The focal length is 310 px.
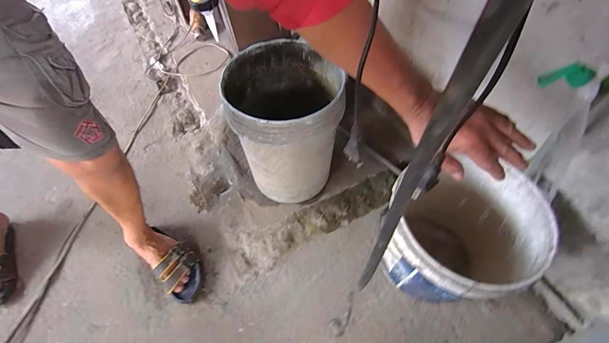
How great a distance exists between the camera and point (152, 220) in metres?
0.98

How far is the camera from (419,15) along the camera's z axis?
806 mm

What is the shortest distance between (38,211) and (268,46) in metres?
0.91

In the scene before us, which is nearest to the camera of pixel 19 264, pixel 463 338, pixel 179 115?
pixel 463 338

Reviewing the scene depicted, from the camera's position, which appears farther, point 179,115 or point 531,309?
point 179,115

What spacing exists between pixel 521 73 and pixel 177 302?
3.202ft

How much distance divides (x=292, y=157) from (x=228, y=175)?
0.37 m

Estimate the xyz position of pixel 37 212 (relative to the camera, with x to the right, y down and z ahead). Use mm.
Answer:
(-858, 131, 1000)

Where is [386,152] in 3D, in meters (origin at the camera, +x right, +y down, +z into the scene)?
(0.277, -0.063, 1.052)

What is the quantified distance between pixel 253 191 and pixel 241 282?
0.915 ft

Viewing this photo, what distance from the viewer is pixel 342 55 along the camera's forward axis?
0.38 metres

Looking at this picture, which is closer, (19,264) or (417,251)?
(417,251)

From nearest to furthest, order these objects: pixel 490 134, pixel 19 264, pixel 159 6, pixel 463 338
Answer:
pixel 490 134 < pixel 463 338 < pixel 19 264 < pixel 159 6

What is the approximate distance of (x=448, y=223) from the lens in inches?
35.39

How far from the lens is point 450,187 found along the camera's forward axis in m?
0.86

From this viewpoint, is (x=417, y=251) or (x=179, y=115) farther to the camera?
(x=179, y=115)

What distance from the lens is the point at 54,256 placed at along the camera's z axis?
36.51 inches

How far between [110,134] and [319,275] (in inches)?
24.20

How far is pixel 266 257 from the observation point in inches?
35.38

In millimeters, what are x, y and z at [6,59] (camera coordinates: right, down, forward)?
(-418, -157, 436)

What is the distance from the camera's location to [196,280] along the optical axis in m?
0.86

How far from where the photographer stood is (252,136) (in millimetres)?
696

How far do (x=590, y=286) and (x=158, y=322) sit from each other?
1.05 m
